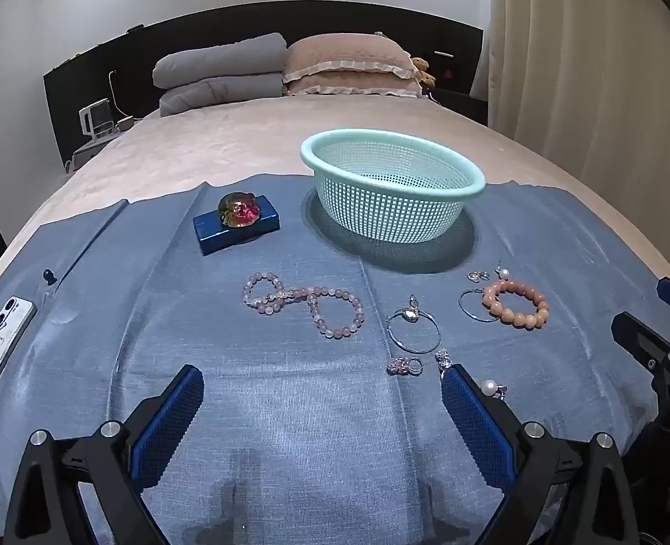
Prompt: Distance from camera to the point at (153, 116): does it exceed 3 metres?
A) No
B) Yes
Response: A

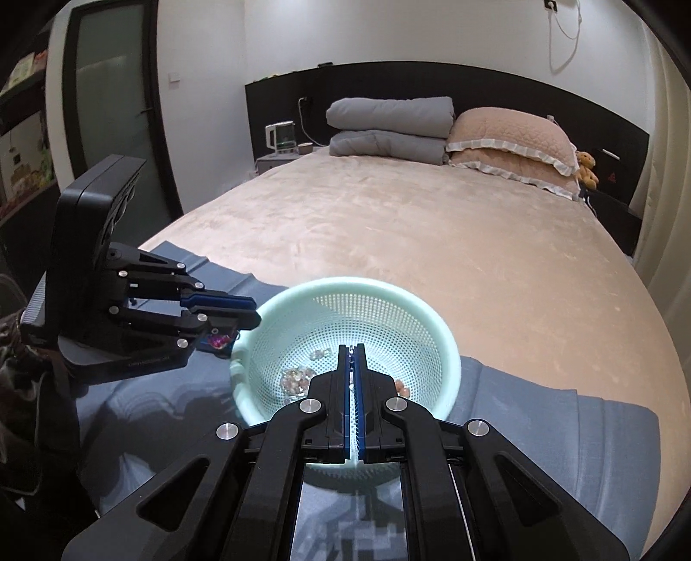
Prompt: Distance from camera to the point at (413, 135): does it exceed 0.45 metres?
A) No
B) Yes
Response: B

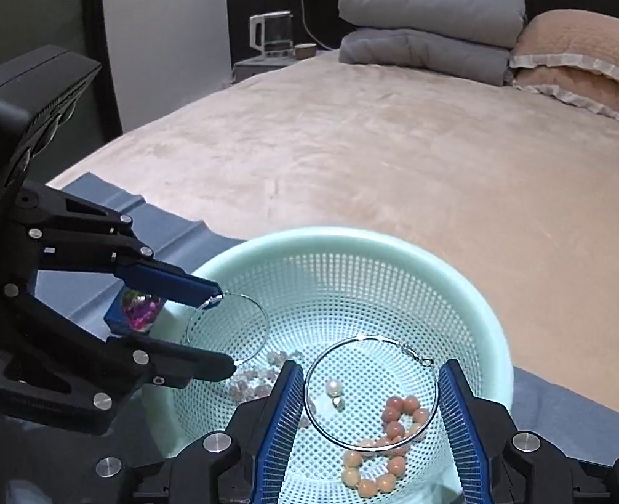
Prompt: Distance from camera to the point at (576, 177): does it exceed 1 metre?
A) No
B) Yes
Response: A

